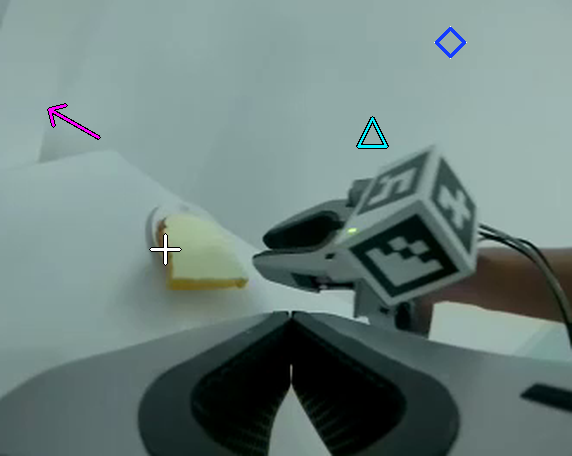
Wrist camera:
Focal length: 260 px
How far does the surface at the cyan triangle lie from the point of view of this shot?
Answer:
1030 mm
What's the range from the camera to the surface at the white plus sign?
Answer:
331 mm
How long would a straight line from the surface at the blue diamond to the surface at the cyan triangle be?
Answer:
532 mm
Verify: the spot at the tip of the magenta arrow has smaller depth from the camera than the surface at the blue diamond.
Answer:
Yes
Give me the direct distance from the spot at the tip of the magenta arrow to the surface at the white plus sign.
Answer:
296 mm
